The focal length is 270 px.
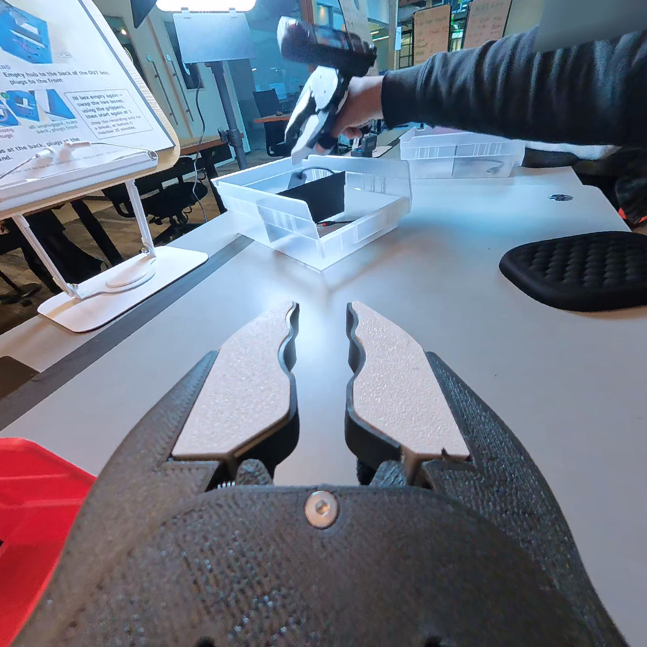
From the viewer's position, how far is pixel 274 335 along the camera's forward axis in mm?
101

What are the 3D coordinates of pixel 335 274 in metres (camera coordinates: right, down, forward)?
(0.017, -0.070, 0.390)

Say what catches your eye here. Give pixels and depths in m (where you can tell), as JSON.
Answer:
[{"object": "white document stand", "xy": [115, 280], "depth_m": 0.436}, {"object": "grey table", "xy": [437, 350]}, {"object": "black divider", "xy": [315, 199], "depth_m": 0.498}]

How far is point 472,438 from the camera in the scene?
0.067 meters

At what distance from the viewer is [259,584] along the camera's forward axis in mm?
41

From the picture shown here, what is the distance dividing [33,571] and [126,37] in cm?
591.2

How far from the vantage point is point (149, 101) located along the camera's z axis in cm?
40.5

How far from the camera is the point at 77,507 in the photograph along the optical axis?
0.488ft

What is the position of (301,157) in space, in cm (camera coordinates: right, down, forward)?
(-3.8, -28.7, 46.9)

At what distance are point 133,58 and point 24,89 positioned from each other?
17.806ft

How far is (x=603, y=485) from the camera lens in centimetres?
16.5

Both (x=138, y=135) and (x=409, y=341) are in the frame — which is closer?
(x=409, y=341)

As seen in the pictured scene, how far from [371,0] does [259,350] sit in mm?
7687

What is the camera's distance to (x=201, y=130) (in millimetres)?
4833

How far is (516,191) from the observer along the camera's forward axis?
21.59 inches

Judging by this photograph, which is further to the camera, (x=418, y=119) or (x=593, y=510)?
(x=418, y=119)

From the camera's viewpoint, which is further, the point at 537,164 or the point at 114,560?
the point at 537,164

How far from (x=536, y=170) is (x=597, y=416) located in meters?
0.725
